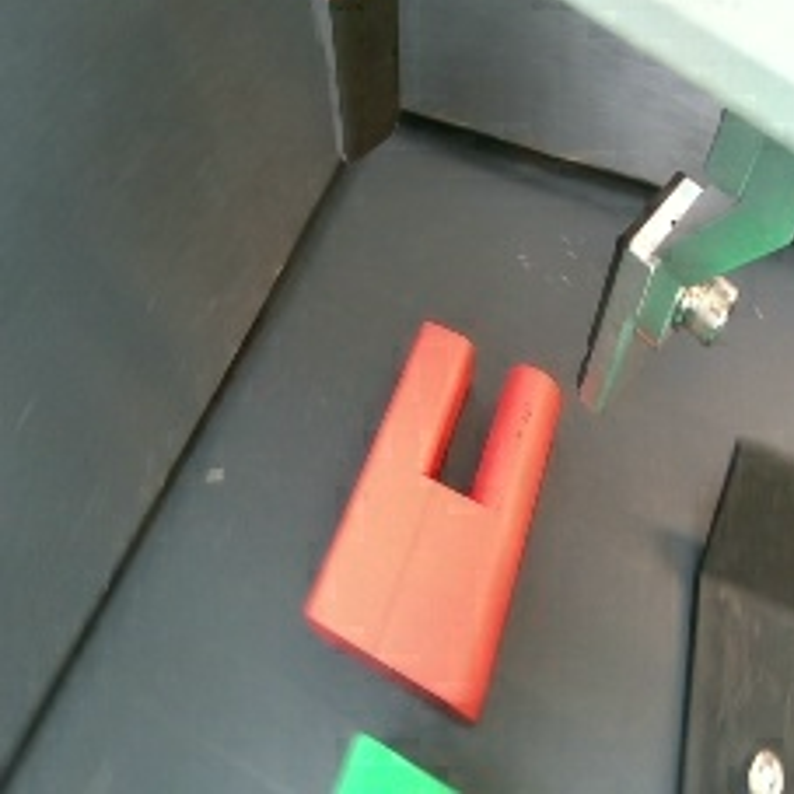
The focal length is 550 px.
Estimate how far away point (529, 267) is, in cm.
27.6
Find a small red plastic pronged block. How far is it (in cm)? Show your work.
Pixel: (417, 575)
Endpoints: (357, 482), (521, 551)
Apparent size = √((521 − 357)² + (551 − 482)²) = 178 px
True size ≈ 6.2 cm
Depth = focal length × true size / apparent size = 550 × 6.2 / 178 = 19.2 cm
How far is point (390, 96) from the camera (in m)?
0.171
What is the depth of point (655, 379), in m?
0.246
